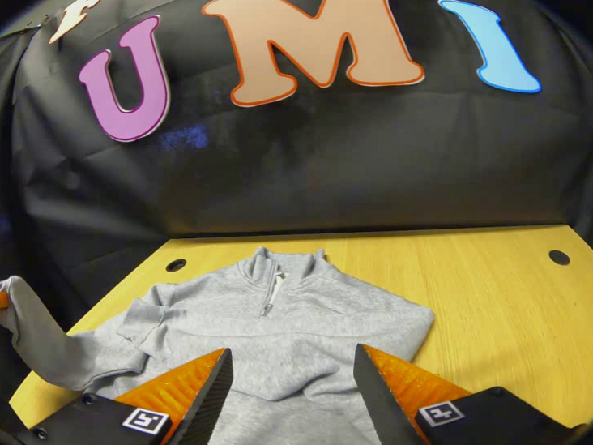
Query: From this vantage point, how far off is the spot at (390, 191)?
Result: About 50.1 cm.
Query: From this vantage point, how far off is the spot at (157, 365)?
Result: About 27.4 cm.
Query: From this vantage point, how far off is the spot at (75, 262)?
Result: About 61.2 cm.
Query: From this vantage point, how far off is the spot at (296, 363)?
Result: About 22.9 cm.
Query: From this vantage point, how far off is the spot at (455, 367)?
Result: About 22.2 cm.
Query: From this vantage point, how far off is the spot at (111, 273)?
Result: About 68.6 cm.
